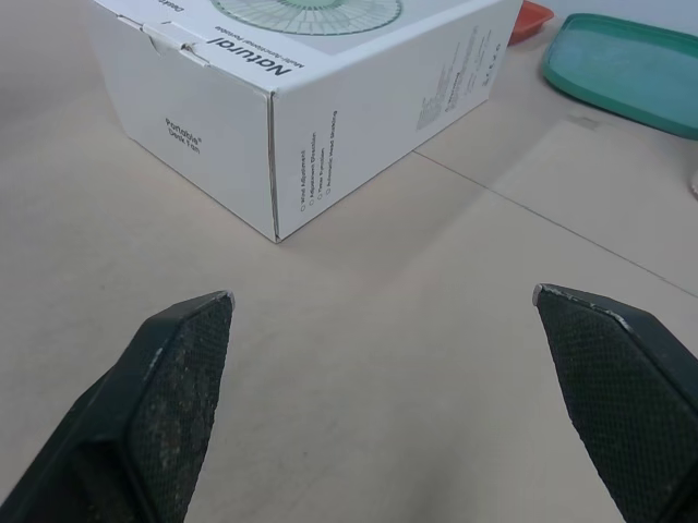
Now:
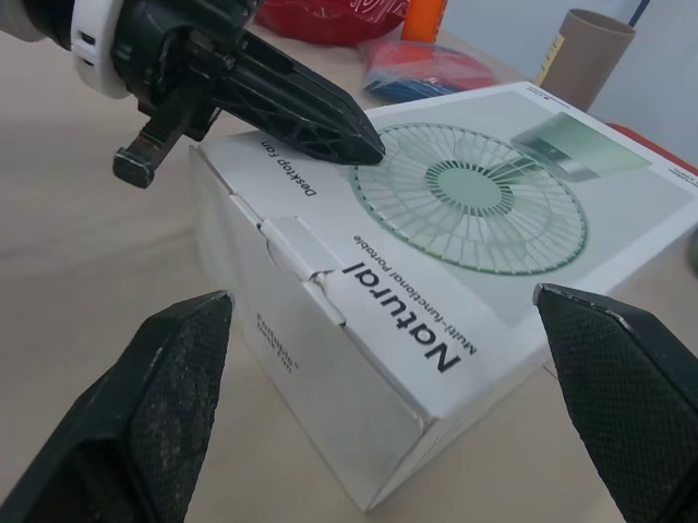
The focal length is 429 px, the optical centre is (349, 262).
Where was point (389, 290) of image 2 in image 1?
[242, 47]
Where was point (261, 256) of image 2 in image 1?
[151, 58]
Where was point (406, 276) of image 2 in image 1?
[255, 41]
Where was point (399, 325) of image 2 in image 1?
[248, 60]
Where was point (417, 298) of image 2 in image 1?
[262, 49]
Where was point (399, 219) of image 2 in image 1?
[251, 16]
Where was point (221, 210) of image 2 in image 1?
[117, 41]
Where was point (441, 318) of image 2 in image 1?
[279, 56]
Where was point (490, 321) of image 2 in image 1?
[316, 54]
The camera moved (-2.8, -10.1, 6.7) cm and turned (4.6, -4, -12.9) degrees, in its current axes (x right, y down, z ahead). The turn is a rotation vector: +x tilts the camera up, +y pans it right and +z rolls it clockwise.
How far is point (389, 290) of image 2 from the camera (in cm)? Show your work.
Same point in image 1: (242, 47)
Lens distortion: small
With the camera's turn undone = (242, 47) rotated by (-4.6, 4, 12.9) degrees = (321, 76)
Parallax in y = 76 - 290 = -214 px
Pixels from centre = 76 - 262 = -186 px
Depth = (focal length * move down - pixels from centre * move ahead) / parallax = (429 * (-10.1) - (-186) * 6.7) / (-214) = (-4332.9 - (-1246.2)) / (-214) = -3086.7 / (-214) = 14.4 cm
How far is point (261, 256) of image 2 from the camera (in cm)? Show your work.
Same point in image 1: (151, 58)
Lens distortion: small
With the camera's turn undone = (151, 58) rotated by (-4.6, 4, 12.9) degrees = (236, 70)
Parallax in y = 70 - 256 = -186 px
Pixels from centre = 70 - 262 = -192 px
Depth = (focal length * move down - pixels from centre * move ahead) / parallax = (429 * (-10.1) - (-192) * 6.7) / (-186) = (-4332.9 - (-1286.4)) / (-186) = -3046.5 / (-186) = 16.4 cm
